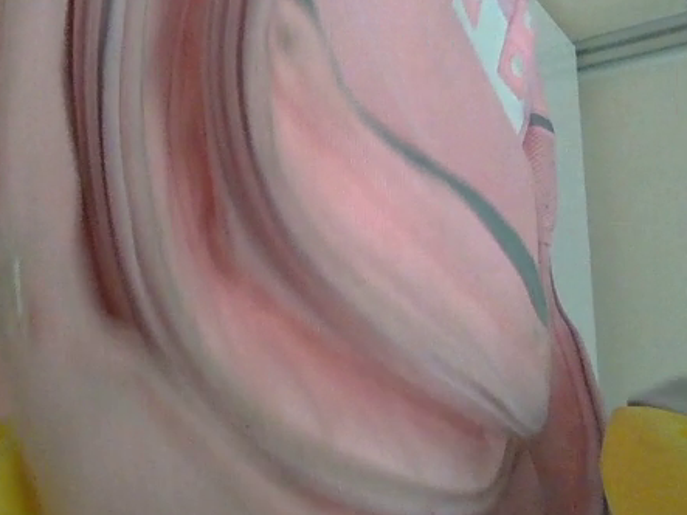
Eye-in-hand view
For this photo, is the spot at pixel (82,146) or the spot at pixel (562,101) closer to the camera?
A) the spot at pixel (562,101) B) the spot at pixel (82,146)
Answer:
B
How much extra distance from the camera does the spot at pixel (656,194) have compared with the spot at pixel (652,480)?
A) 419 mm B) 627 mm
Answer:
B
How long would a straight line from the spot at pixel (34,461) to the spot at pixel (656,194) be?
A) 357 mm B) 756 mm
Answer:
B
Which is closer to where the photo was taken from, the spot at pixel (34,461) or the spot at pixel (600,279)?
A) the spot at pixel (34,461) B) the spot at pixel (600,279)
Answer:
A
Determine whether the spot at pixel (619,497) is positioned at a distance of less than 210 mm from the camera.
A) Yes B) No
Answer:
A
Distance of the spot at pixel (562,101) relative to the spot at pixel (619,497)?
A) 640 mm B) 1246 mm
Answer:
A
